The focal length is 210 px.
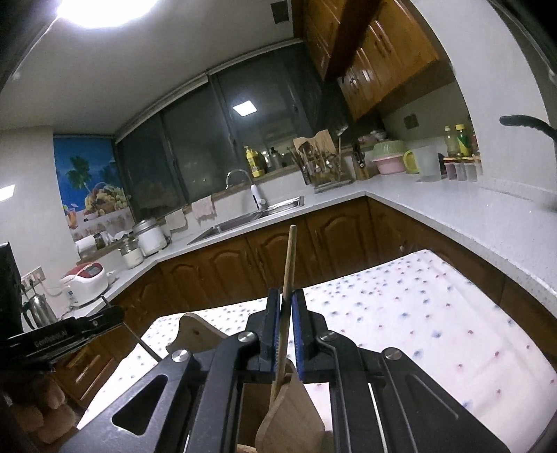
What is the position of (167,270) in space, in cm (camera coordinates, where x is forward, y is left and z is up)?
(134.7, 81.7, -21.9)

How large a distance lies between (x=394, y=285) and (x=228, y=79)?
2.128 m

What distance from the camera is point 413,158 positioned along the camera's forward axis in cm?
82.4

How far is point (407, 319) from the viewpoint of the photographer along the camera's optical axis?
27.7cm

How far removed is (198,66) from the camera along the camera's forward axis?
1.380m

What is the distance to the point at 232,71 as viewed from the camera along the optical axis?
1533mm

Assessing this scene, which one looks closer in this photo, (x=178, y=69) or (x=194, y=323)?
(x=194, y=323)

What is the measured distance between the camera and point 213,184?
1862 mm

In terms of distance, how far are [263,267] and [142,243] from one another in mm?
1068

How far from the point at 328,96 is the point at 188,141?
1.359m

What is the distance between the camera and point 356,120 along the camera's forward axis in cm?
148.6

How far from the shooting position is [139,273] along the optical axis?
44.96 inches

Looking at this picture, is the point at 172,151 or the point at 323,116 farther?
the point at 172,151

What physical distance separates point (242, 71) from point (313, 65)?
2.156 feet

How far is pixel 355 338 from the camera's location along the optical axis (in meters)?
0.290

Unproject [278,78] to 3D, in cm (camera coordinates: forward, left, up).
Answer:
(154.0, 4.1, 145.1)

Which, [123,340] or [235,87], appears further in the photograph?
[235,87]

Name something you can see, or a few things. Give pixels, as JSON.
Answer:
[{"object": "wooden chopstick", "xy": [289, 261]}, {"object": "sink", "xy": [251, 218]}]
